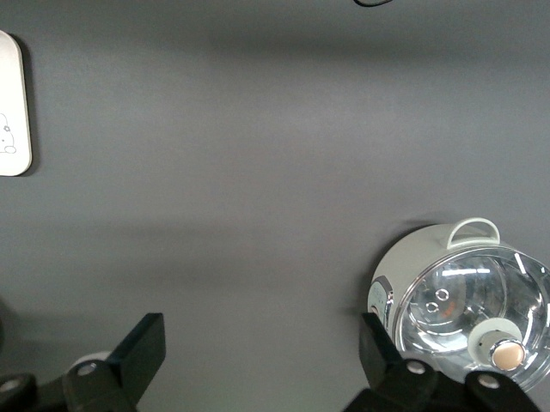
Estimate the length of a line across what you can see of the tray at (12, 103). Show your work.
True size ~ 20.5 cm
Edges: (16, 41), (16, 176)
Size in the image = 176 - 41 = 135 px
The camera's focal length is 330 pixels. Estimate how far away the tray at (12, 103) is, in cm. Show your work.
Depth = focal length * true size / size in the image = 330 * 20.5 / 135 = 50.1 cm
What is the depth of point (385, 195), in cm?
54.0
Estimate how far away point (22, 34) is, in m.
0.499
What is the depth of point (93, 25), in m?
0.495
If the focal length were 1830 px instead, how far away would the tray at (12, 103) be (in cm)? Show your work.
Depth = focal length * true size / size in the image = 1830 * 20.5 / 135 = 277.9 cm
